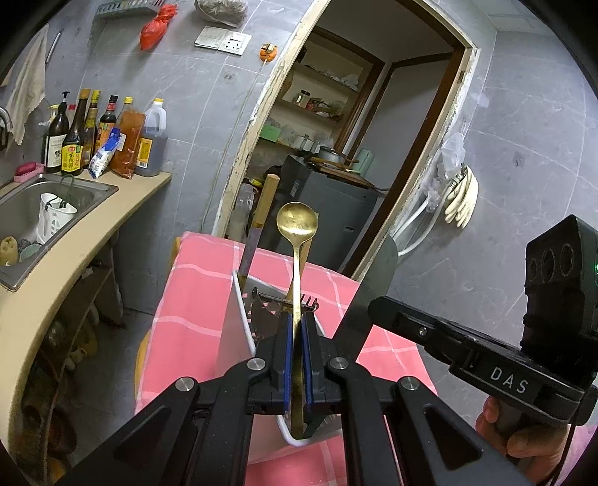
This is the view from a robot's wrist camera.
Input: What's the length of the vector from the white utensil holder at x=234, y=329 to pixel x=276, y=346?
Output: Roughly 6.3 centimetres.
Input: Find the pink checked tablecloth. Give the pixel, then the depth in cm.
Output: x=194, y=292, 30.6 centimetres
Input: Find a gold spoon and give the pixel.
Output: x=297, y=228
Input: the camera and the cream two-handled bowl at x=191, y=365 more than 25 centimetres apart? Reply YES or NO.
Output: There isn't a cream two-handled bowl in this view.
